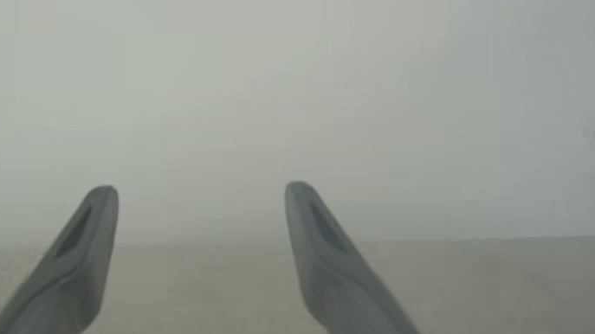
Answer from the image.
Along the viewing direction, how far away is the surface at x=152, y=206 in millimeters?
632
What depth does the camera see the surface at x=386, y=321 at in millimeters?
67
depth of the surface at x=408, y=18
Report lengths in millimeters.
634
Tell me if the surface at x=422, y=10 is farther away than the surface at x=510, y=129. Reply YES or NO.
NO.
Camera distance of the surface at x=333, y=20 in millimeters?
604
